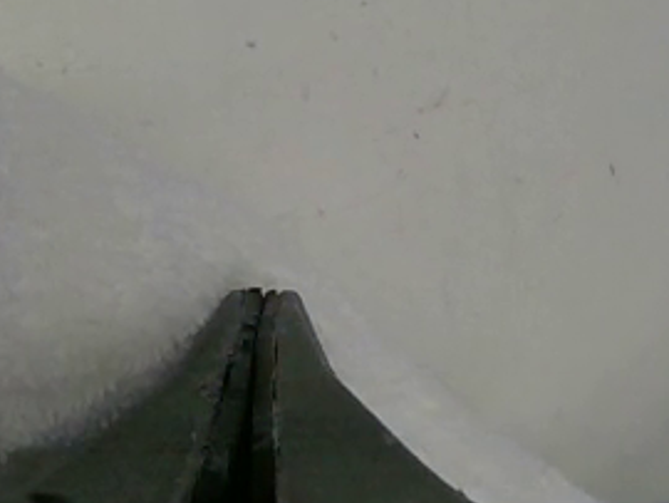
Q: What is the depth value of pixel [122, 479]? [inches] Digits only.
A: 3.2
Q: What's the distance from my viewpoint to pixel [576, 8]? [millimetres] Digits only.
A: 351
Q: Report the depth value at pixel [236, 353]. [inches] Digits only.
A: 4.6
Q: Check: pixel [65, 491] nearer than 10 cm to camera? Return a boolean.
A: True
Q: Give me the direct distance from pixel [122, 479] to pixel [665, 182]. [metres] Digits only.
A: 0.351
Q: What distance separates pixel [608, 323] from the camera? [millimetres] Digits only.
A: 361
